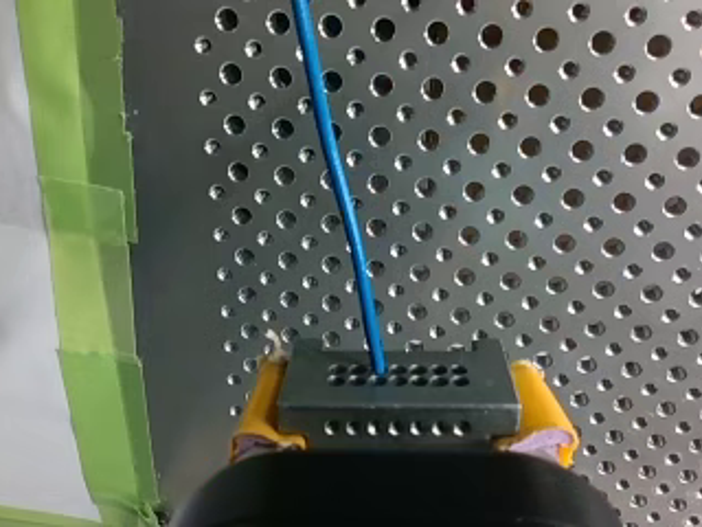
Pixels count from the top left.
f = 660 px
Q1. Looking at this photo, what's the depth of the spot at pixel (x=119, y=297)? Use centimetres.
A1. approx. 32.4 centimetres

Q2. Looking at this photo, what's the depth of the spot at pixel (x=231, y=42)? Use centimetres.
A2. approx. 26.1 centimetres

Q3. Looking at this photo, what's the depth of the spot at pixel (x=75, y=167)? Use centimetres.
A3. approx. 29.7 centimetres

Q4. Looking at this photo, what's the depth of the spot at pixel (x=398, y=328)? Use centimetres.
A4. approx. 31.1 centimetres

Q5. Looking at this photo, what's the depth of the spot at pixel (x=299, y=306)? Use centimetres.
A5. approx. 31.0 centimetres

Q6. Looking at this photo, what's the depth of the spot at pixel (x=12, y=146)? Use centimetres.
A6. approx. 29.9 centimetres

